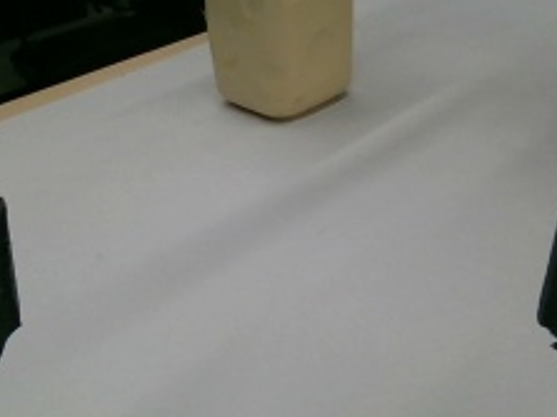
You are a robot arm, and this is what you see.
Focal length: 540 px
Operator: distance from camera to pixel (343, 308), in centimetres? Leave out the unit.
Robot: 23.1
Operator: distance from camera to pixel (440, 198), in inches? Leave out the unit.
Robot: 11.7
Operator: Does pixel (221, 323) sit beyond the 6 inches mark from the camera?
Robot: Yes.
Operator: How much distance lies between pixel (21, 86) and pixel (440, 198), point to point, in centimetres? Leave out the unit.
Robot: 156.3
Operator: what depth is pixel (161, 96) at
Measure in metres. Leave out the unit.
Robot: 0.449
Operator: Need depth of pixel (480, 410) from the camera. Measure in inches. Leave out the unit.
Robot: 7.4
